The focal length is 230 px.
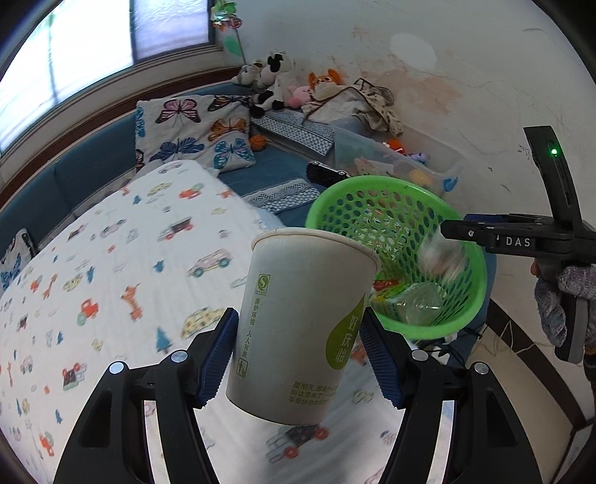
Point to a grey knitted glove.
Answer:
(549,308)

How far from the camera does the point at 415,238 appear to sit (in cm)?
39.2

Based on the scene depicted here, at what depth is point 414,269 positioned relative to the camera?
415 mm

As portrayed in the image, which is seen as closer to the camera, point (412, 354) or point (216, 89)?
point (412, 354)

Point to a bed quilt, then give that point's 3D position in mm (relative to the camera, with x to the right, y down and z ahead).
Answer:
(111, 282), at (-240, 38, 223)

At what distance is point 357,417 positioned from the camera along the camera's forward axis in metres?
0.15

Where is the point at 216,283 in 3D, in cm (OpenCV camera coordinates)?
(-8.5, 3.2, 23.1)

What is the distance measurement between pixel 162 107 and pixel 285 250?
1.10 meters

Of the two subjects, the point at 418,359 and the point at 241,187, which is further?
the point at 241,187

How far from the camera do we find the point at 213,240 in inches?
10.64

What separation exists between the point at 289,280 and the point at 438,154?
90.2 cm

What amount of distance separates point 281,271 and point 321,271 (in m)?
0.02

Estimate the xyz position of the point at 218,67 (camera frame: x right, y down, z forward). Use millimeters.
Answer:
(-610, -1440, 1262)

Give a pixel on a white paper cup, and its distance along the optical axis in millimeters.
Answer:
(298, 328), 85 millimeters

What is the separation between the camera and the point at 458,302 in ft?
0.85

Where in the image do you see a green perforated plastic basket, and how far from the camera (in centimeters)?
(473, 268), 26.1 centimeters

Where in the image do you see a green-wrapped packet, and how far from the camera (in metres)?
[405, 303], 0.235 metres

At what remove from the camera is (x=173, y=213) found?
0.30 metres

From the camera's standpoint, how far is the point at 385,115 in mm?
712

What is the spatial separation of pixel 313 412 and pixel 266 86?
1321mm

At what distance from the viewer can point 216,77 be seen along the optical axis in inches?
42.63
